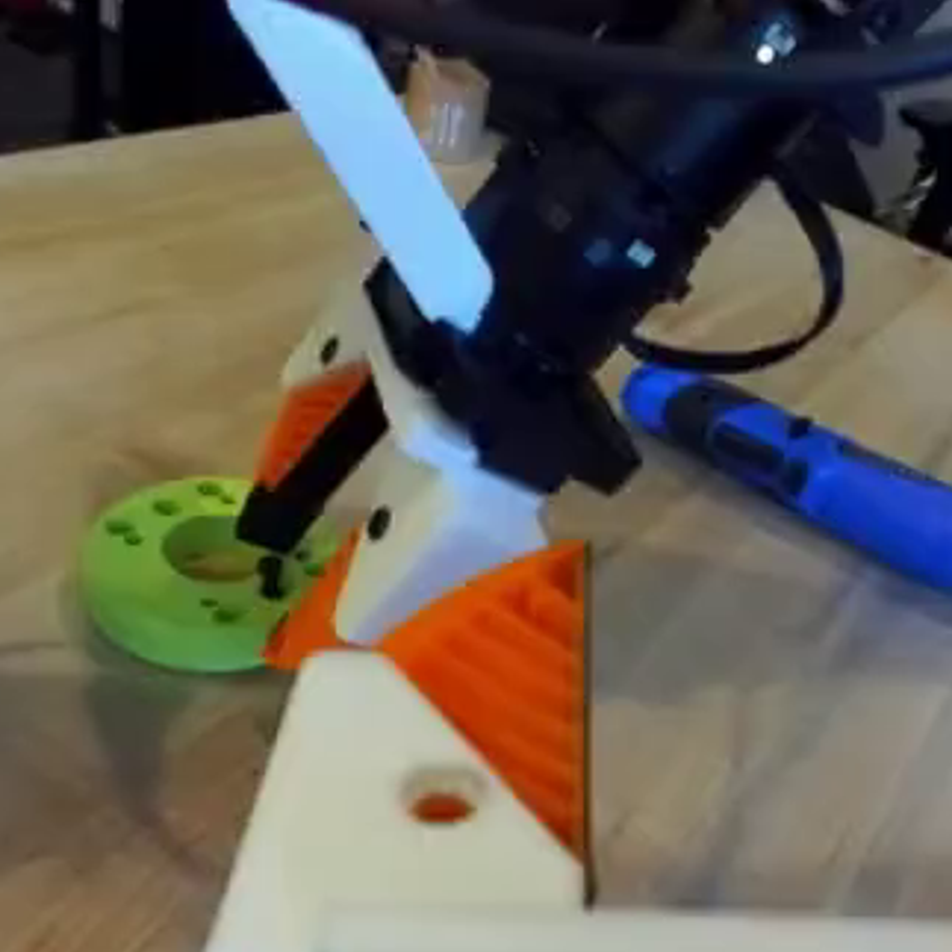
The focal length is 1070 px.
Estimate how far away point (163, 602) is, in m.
0.353
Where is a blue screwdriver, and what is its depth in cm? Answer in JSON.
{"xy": [868, 499], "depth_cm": 49.2}
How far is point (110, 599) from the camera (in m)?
0.350
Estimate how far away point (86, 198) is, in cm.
61.2
